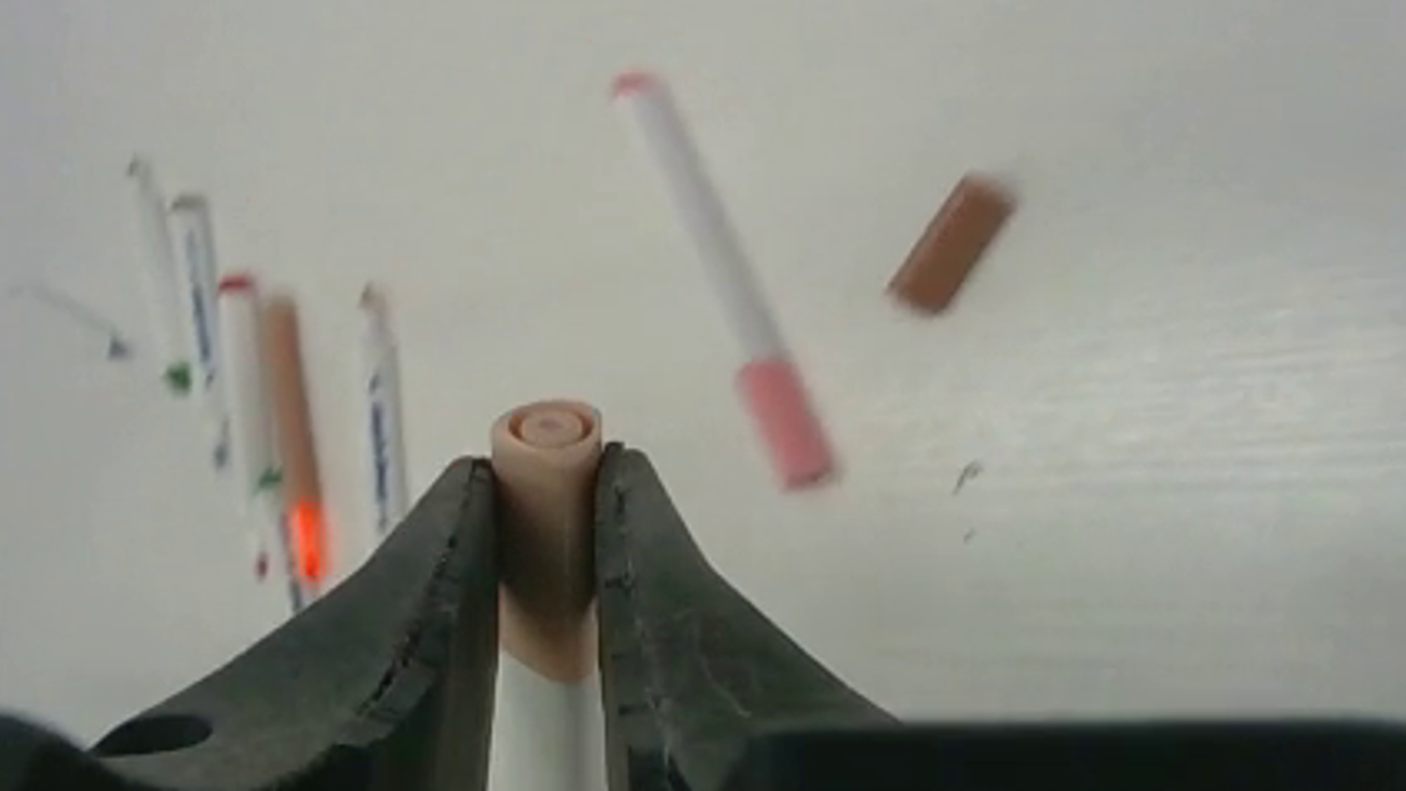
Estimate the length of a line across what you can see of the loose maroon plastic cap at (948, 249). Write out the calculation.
Real size ~ 3.2 cm
Endpoints: (909, 307), (996, 181)
Size in pixels = sqrt((996 - 909)**2 + (307 - 181)**2) = 153 px
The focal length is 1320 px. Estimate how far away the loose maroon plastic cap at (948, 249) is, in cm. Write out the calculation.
Depth = focal length * real size / size in pixels = 1320 * 3.2 / 153 = 27.6 cm
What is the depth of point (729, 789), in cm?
4.2
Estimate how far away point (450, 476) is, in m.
0.13
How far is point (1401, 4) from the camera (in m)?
0.23
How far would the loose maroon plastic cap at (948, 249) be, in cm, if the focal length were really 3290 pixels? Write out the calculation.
Depth = focal length * real size / size in pixels = 3290 * 3.2 / 153 = 68.8 cm
